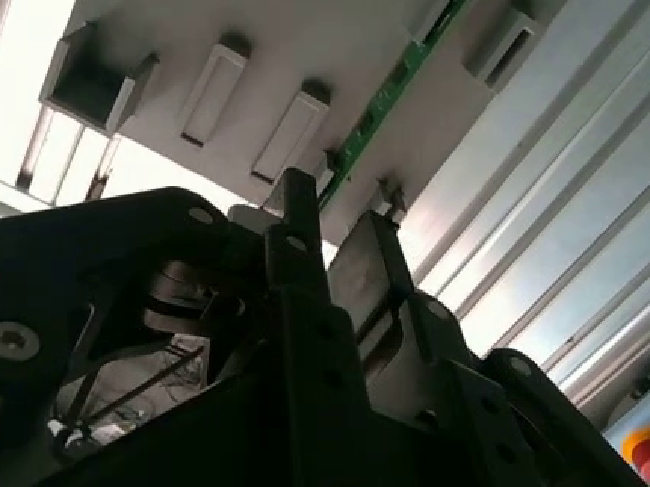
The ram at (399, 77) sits 11.7 in from the camera.
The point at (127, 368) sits 58.5 in from the camera.
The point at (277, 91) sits 12.3 in from the camera.
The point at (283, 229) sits 5.1 in from the camera.
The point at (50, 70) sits 10.6 in from the camera.
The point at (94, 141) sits 13.2 in from the camera.
